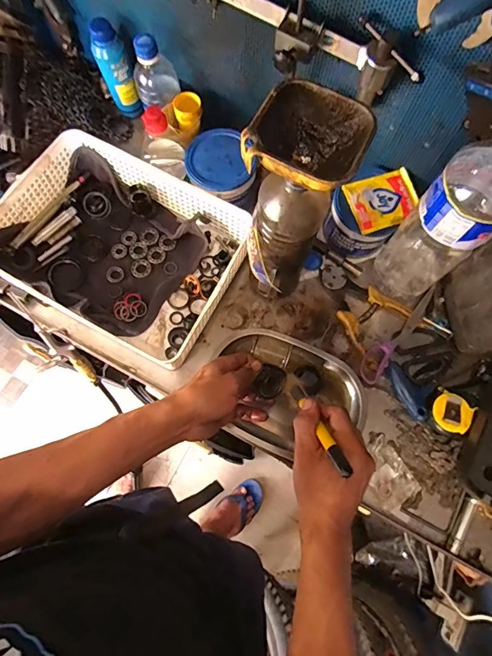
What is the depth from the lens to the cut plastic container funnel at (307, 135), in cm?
35.4
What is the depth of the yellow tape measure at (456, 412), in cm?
56.9
